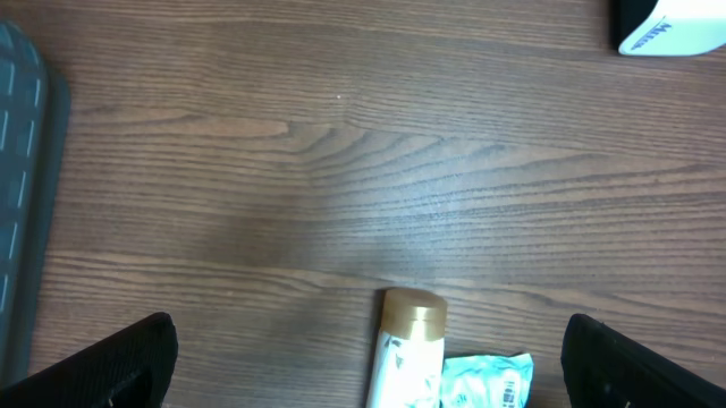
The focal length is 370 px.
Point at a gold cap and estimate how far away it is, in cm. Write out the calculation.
Position in the image: (414, 309)
Opposite edges: (383, 311), (444, 318)
Size in the image = sqrt((444 - 383)^2 + (318 - 311)^2) = 61 px
True size ≈ 4.4 cm
Distance = focal length * true size / size in the image = 370 * 4.4 / 61 = 26.7 cm
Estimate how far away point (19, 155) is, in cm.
24.8
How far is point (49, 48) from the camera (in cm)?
30.8
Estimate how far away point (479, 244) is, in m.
0.311
